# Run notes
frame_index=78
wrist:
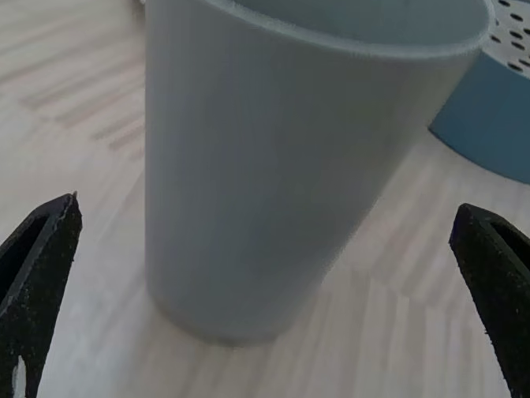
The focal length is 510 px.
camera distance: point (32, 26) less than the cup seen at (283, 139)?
No.
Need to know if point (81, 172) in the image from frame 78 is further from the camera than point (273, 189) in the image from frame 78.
Yes.
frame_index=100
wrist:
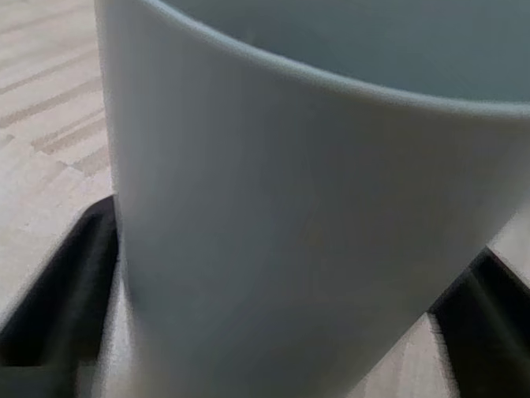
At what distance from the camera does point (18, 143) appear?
Around 224 millimetres.
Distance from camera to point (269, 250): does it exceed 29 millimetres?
Yes.
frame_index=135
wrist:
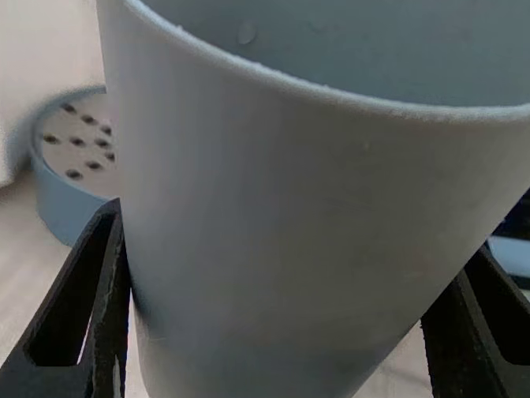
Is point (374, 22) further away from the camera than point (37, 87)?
No.
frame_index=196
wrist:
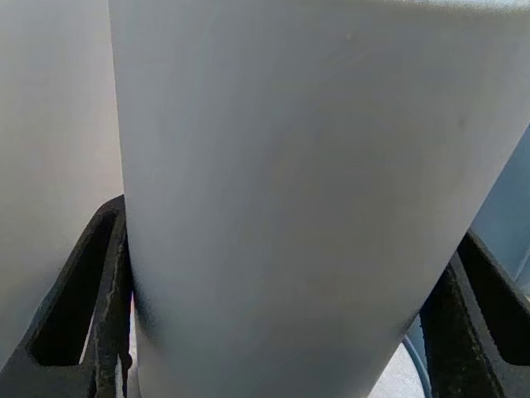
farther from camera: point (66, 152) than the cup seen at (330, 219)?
Yes.
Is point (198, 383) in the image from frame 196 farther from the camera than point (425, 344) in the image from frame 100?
No.
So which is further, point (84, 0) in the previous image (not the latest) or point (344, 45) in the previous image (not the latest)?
Point (84, 0) in the previous image (not the latest).
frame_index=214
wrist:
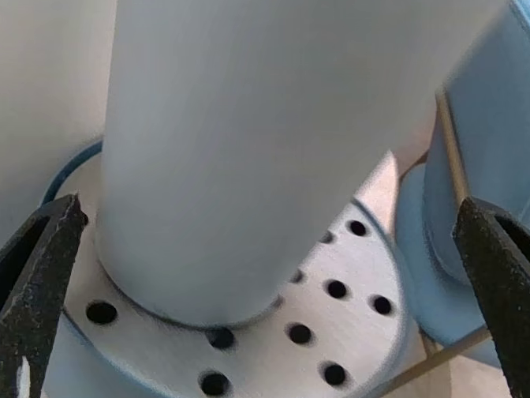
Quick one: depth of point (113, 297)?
Around 148 millimetres.
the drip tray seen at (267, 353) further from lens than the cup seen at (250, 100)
Yes.
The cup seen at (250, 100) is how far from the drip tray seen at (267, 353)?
Around 79 millimetres.
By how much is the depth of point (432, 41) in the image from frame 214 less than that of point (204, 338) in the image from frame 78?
86 millimetres.
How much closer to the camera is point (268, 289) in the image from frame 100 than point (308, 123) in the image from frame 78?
35 millimetres.
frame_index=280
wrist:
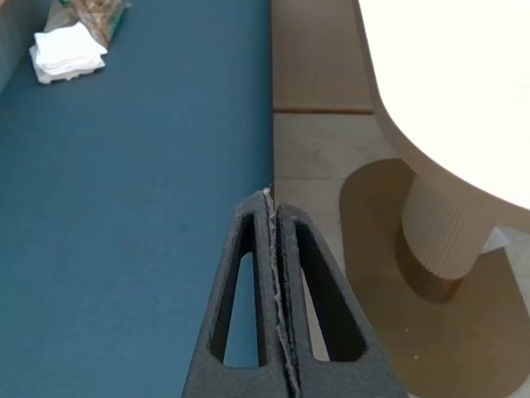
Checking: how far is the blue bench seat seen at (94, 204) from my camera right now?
Around 760 millimetres.
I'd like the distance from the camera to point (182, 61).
Around 1060 millimetres.
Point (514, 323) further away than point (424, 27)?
Yes.
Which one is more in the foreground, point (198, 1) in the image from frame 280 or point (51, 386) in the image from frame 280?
Point (51, 386) in the image from frame 280.
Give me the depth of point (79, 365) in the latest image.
Around 571 millimetres.
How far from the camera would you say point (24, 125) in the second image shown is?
Around 235 millimetres.
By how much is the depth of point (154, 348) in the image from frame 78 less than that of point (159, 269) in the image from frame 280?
498 millimetres.
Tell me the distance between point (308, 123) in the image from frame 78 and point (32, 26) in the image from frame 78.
Around 270 millimetres.
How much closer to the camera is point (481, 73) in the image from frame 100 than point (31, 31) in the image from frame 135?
186 millimetres.
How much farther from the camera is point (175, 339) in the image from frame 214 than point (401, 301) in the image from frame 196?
53 millimetres.
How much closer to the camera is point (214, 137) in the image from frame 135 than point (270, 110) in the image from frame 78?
48 millimetres.
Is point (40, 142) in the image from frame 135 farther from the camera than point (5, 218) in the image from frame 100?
Yes.
